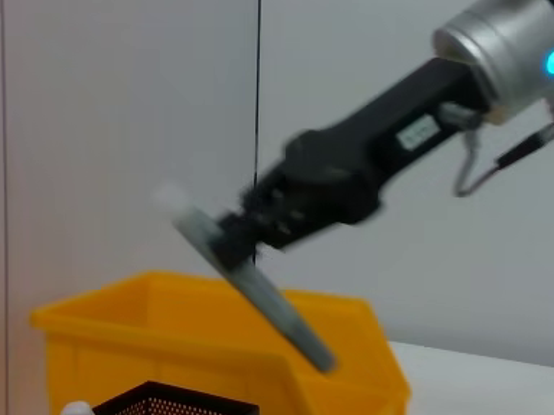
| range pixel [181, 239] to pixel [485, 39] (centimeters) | 45.8 |
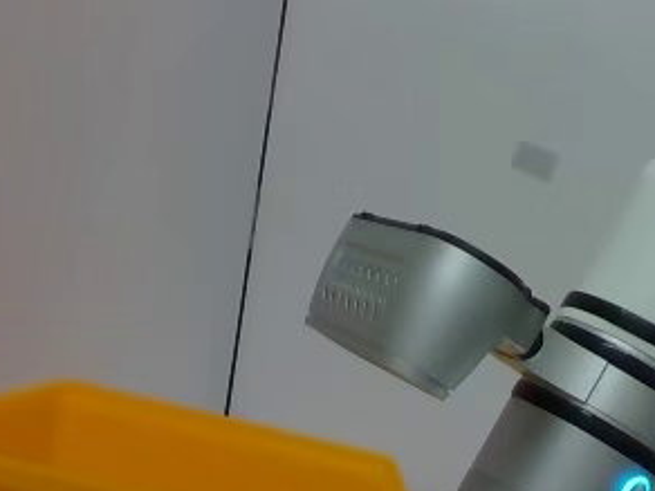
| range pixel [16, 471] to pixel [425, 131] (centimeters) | 48.0 |
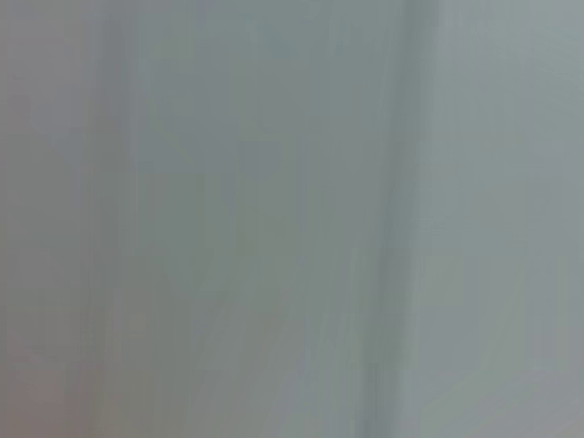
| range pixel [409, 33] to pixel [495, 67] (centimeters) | 7.1 |
